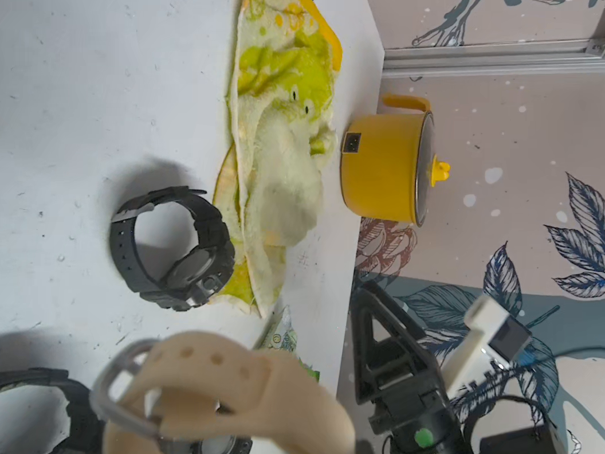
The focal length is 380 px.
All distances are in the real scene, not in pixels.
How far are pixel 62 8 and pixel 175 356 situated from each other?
0.678ft

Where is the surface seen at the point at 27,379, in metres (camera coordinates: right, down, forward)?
(-0.125, 0.066, 0.191)

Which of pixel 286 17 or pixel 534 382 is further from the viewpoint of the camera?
pixel 534 382

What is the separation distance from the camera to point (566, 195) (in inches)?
25.18

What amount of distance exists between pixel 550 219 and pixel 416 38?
0.42m

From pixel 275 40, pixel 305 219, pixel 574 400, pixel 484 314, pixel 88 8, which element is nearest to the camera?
pixel 88 8

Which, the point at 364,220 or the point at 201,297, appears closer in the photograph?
the point at 201,297

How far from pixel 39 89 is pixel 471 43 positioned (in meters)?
0.76

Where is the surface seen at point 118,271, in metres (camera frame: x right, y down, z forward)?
(-0.111, 0.026, 0.249)

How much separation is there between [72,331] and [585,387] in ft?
2.31

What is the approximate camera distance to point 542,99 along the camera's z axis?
2.296ft

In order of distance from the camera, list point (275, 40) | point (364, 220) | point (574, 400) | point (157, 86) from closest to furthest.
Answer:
1. point (157, 86)
2. point (275, 40)
3. point (574, 400)
4. point (364, 220)

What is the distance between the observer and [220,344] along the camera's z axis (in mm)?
84

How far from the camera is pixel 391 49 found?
2.670 ft

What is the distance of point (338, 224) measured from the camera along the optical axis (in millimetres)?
620

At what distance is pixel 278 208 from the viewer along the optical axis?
406mm

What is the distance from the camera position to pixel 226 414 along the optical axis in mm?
82

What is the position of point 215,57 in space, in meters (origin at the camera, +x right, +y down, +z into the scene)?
(-0.068, -0.127, 0.323)

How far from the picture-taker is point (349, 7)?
0.58 meters

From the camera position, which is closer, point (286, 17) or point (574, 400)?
point (286, 17)

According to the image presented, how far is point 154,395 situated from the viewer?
0.09 metres

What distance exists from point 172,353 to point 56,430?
19.9 cm
